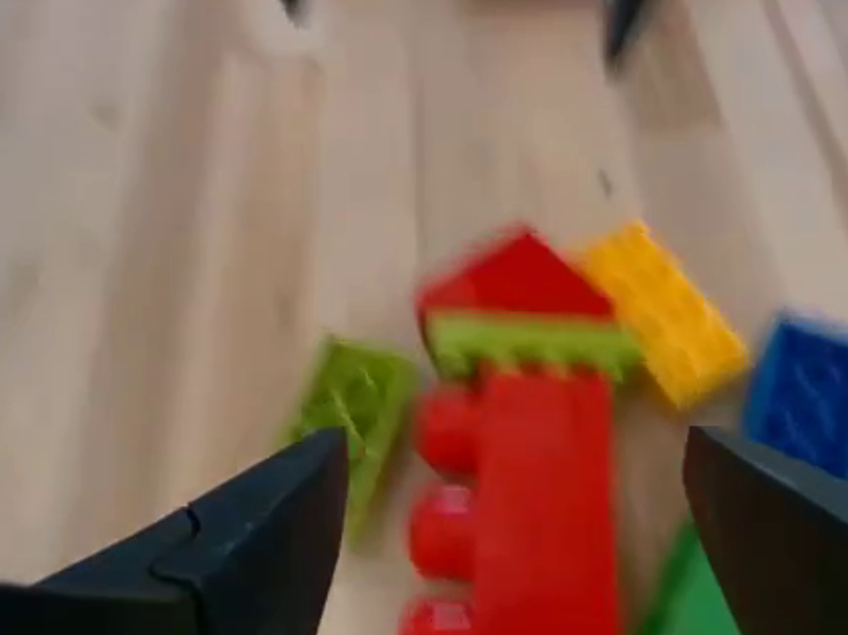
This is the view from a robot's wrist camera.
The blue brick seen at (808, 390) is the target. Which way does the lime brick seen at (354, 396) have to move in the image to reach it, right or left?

right

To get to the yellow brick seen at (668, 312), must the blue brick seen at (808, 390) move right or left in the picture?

left

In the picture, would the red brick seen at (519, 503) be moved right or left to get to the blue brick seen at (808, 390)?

right

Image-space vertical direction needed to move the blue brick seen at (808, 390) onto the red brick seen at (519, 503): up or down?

down

